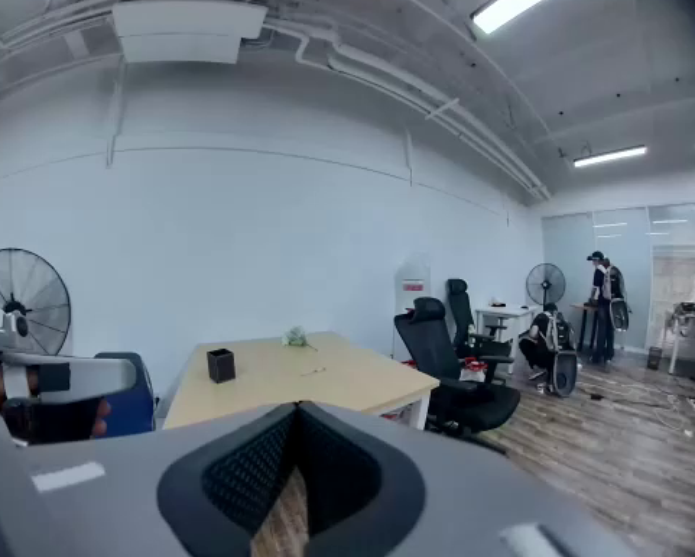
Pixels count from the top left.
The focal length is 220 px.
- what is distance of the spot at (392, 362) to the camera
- About 110 centimeters from the camera.
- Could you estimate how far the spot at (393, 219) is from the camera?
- Maybe 213 centimeters.
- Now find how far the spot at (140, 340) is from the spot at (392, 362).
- That's roughly 158 centimeters.
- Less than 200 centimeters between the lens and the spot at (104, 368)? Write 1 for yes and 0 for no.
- 1
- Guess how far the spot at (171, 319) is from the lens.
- Looks like 111 centimeters.
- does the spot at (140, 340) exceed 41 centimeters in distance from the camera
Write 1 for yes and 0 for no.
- 1
